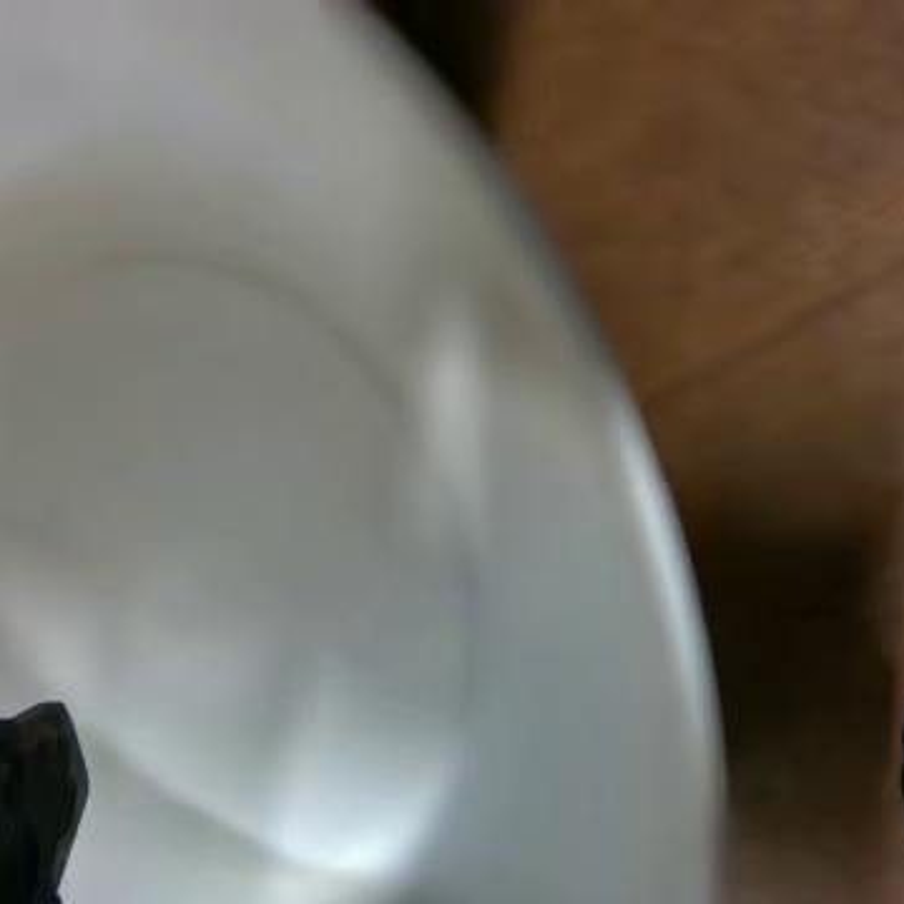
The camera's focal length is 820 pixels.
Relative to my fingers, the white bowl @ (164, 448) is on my left.
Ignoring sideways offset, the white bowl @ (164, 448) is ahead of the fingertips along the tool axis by 61 millimeters.
